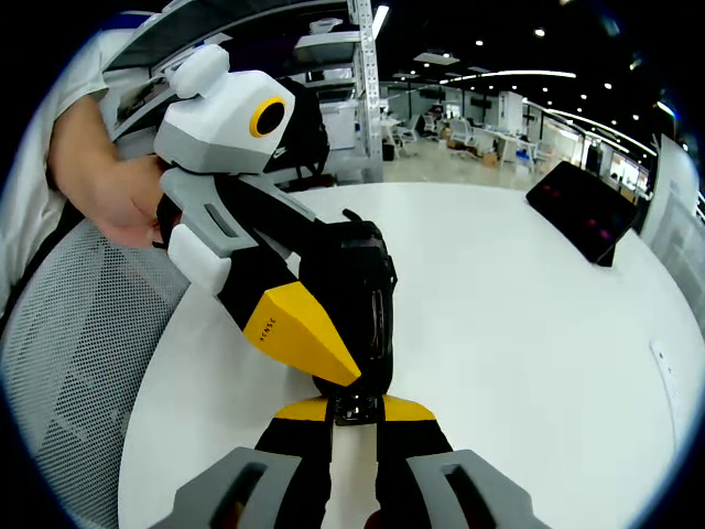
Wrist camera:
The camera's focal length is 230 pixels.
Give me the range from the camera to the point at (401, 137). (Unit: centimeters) The distance from the camera to the point at (401, 137) comes out to 397.0 cm.
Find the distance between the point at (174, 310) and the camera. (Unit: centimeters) The camera sees the point at (174, 310) at a depth of 22.1 cm.
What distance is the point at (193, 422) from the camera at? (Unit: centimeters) From the lens, the point at (193, 422) is about 11.8 cm away.
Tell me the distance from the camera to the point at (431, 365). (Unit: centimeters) The distance from the camera to the point at (431, 365) is 15.4 cm.
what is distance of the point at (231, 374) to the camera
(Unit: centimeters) The distance between the lens and the point at (231, 374) is 15.4 cm.
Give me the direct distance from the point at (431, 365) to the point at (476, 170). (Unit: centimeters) From the point at (431, 365) to the point at (476, 170) it is 376.9 cm.
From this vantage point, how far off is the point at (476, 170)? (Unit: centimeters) The point at (476, 170) is at a depth of 296.2 cm.
